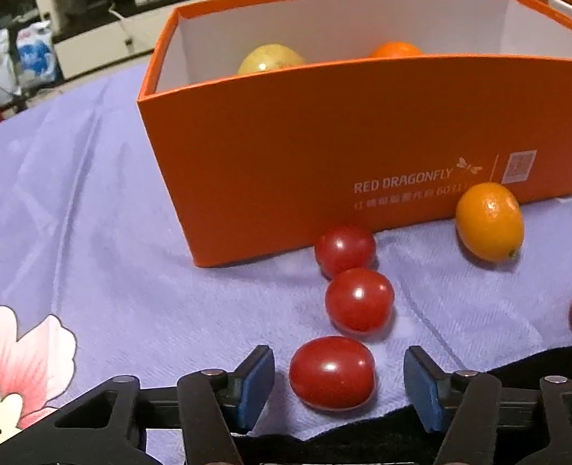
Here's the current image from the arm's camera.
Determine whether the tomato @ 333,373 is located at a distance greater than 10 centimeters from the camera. yes
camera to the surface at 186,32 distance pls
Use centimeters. 27.7
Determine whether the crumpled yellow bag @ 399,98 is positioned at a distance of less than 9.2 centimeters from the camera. not found
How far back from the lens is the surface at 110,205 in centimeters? 27.0
